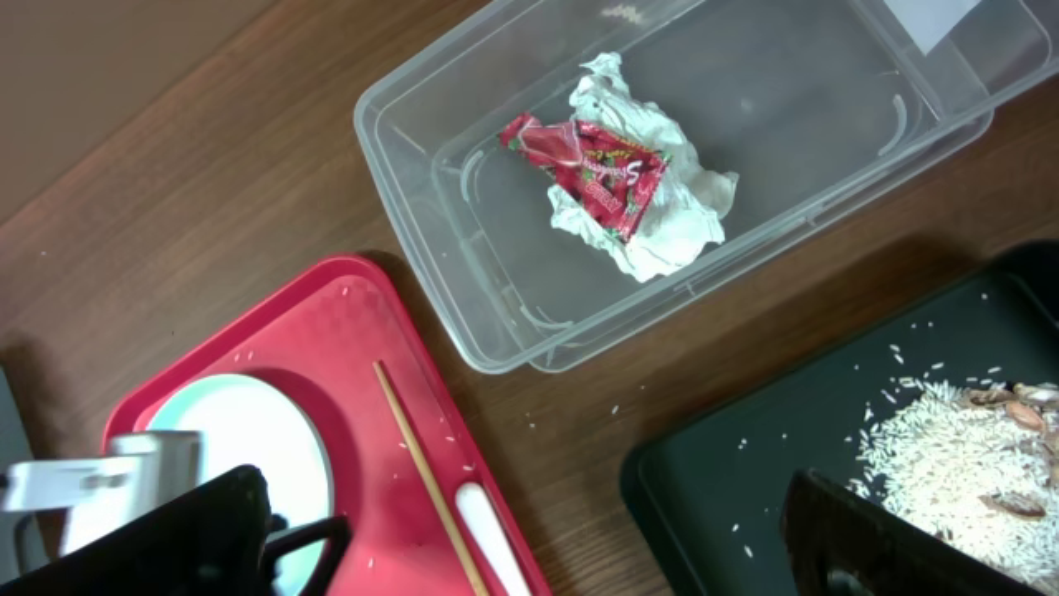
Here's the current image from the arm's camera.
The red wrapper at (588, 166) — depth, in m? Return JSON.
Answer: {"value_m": 0.338}
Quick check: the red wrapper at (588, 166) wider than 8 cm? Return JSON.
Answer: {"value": false}
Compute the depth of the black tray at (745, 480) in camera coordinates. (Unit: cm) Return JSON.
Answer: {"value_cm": 32.7}
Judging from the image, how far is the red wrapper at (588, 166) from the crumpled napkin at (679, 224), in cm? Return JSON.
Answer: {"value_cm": 6.8}
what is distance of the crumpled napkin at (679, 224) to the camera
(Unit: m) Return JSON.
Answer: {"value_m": 0.316}
